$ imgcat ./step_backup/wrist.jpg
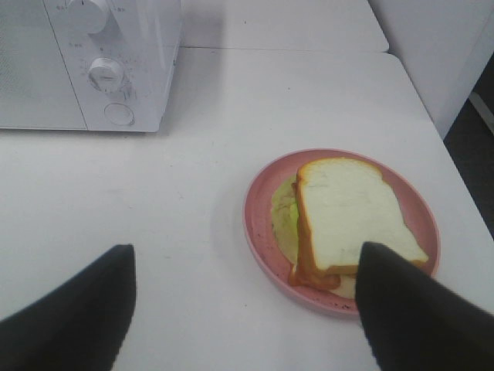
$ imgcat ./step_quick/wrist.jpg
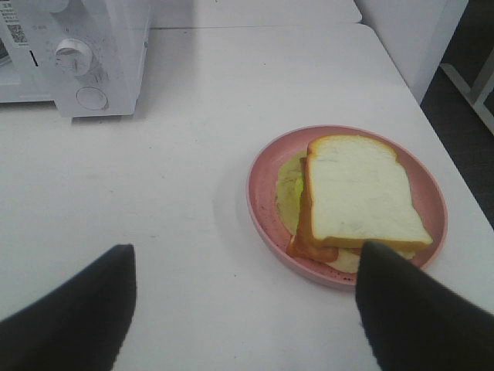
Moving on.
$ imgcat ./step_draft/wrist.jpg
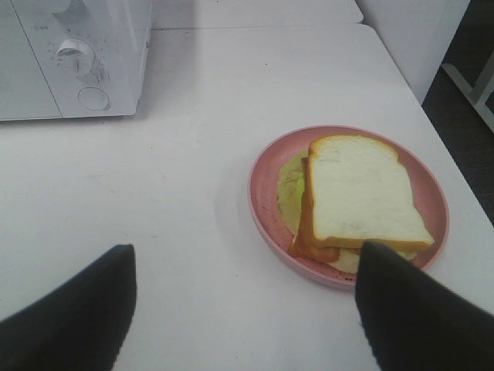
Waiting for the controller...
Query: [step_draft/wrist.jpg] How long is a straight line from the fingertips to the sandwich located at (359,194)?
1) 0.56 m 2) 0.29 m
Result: 2
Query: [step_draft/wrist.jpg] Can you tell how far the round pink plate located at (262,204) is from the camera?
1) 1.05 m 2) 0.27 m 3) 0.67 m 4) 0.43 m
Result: 4
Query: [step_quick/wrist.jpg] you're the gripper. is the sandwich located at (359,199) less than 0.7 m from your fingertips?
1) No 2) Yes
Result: 2
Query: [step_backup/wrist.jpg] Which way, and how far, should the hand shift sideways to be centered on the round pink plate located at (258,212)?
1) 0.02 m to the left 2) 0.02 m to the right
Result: 2
